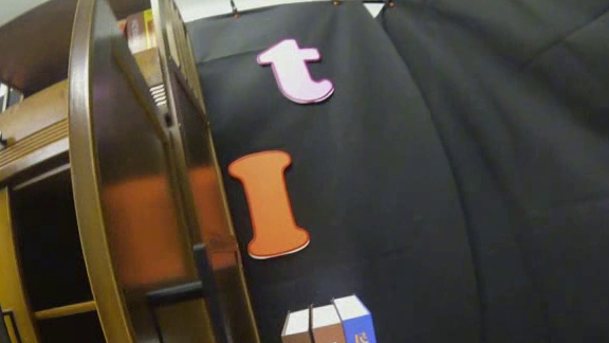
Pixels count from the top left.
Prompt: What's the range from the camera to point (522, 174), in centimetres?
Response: 68 centimetres

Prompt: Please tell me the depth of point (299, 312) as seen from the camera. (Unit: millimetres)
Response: 351 millimetres

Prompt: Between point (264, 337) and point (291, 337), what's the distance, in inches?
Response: 14 inches

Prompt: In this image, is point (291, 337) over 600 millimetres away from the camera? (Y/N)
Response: N

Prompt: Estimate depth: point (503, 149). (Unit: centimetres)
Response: 71 centimetres

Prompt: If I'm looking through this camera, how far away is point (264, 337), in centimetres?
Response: 56 centimetres

